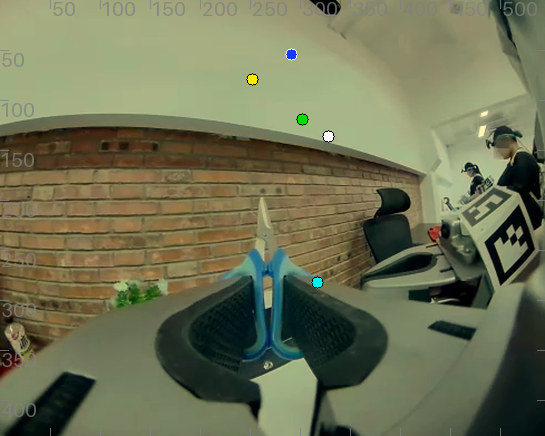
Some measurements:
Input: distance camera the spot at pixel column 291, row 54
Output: About 0.701 meters.
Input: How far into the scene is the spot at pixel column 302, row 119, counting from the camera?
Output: It's roughly 0.719 meters from the lens.
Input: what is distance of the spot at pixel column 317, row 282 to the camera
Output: It's 0.096 meters away.
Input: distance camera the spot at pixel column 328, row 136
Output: Looks like 0.809 meters.
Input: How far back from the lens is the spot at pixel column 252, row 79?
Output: It's 0.581 meters away.
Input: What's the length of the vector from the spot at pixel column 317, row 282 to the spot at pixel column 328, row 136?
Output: Roughly 0.897 meters.
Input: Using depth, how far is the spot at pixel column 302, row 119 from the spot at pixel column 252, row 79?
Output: approx 0.301 meters
